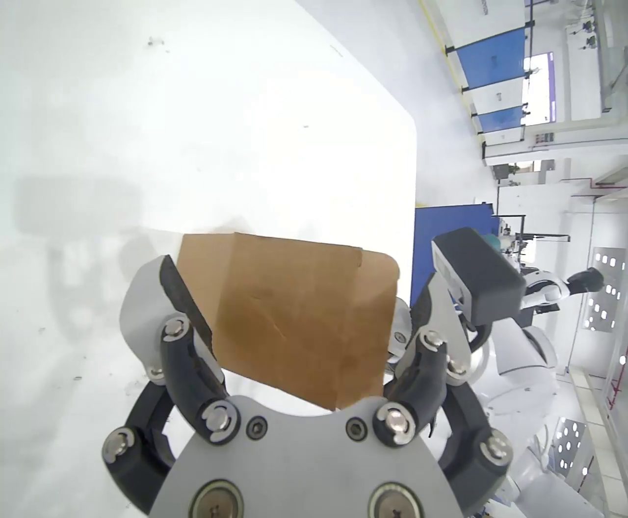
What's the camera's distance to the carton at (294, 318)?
128 millimetres
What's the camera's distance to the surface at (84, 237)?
147 millimetres
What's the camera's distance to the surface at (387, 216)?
494 millimetres
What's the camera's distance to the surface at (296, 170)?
287 millimetres
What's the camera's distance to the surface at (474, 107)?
3990 millimetres
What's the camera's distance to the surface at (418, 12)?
2317 millimetres
